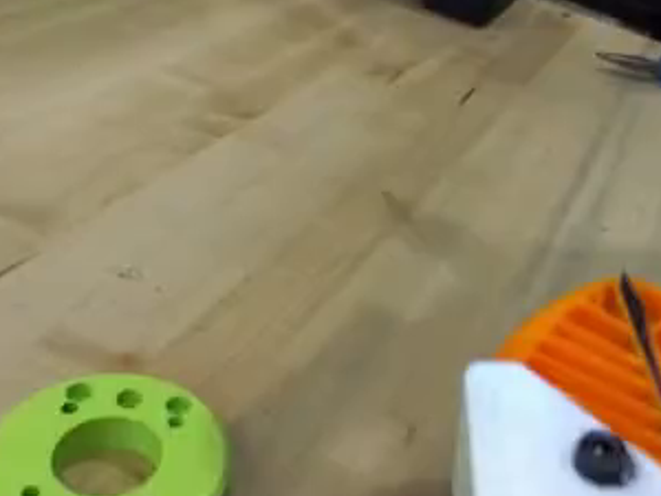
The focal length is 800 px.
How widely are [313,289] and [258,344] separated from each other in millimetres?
54

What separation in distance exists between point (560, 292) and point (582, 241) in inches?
2.58

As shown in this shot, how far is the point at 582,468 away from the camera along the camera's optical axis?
110mm

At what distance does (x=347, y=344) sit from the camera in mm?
411

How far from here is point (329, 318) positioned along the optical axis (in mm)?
425

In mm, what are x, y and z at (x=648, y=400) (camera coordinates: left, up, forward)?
(-54, -26, 130)

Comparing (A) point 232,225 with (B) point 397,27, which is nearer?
(A) point 232,225

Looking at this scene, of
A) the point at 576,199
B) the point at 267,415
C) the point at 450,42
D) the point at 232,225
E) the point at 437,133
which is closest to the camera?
the point at 267,415

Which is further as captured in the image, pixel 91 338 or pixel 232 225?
pixel 232 225

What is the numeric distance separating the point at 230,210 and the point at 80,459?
0.650ft

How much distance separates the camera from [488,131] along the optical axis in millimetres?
635

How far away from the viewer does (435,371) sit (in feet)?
1.322

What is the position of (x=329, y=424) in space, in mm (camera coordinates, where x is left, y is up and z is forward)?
(0, -80, 366)

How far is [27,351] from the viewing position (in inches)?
14.88

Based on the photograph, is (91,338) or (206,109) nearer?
(91,338)

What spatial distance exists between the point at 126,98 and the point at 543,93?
0.362 meters

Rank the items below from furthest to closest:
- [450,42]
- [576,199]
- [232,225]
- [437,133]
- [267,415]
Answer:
[450,42], [437,133], [576,199], [232,225], [267,415]

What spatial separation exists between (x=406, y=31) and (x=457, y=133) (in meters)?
0.200

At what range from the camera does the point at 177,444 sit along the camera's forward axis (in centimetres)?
32.2

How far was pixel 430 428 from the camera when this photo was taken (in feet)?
1.222

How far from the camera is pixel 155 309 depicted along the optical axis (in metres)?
0.411

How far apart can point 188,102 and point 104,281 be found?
20.6 cm

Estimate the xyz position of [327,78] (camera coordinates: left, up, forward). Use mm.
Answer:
(1, 139, 665)
